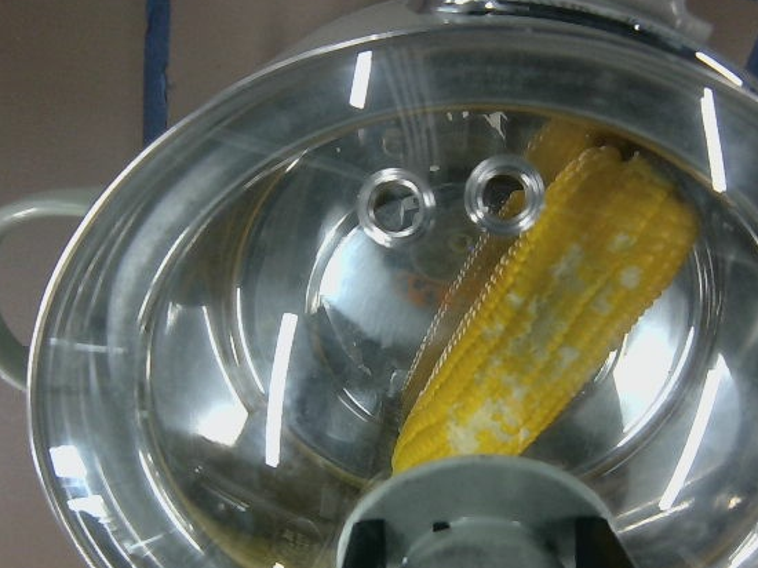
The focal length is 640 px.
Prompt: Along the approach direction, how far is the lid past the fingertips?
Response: approx. 114 mm

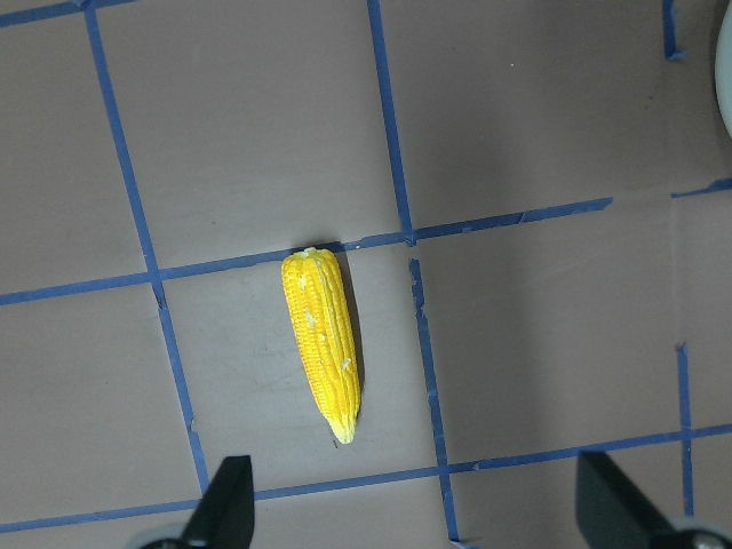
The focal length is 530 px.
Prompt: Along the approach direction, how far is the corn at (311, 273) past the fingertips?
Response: approx. 292 mm

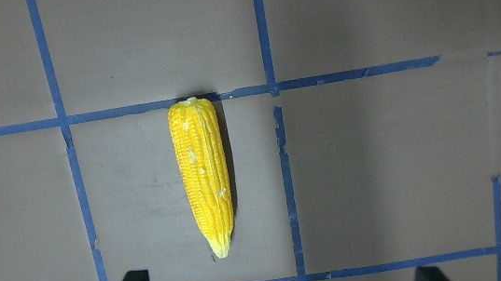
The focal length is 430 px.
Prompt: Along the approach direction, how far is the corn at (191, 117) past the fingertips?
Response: approx. 288 mm

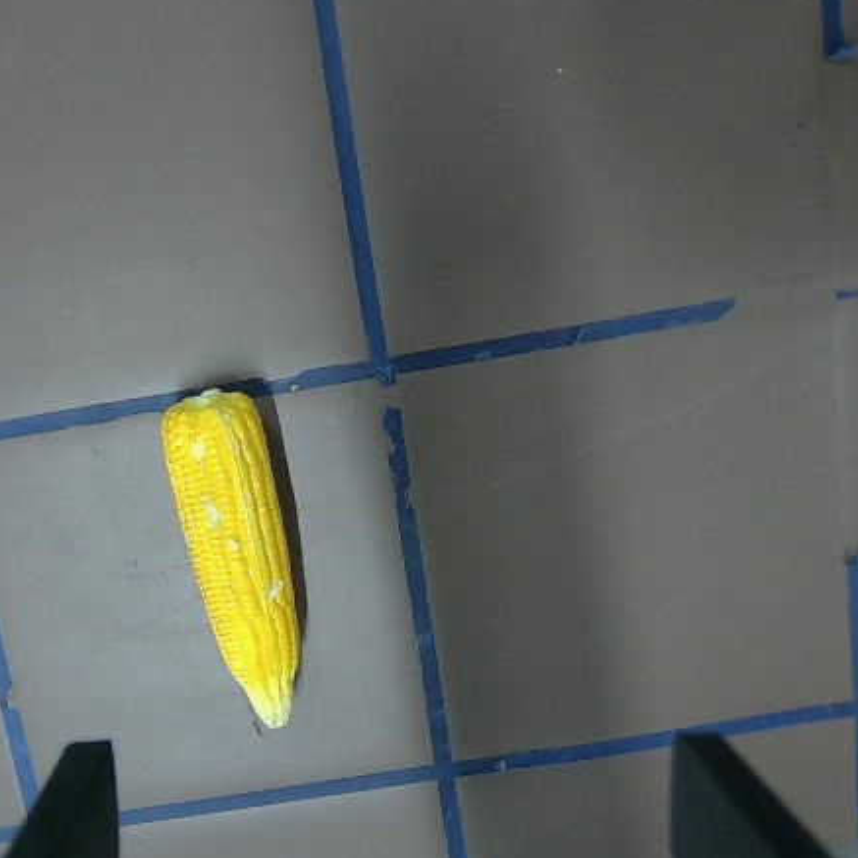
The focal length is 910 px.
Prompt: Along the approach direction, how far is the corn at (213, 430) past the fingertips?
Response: approx. 287 mm

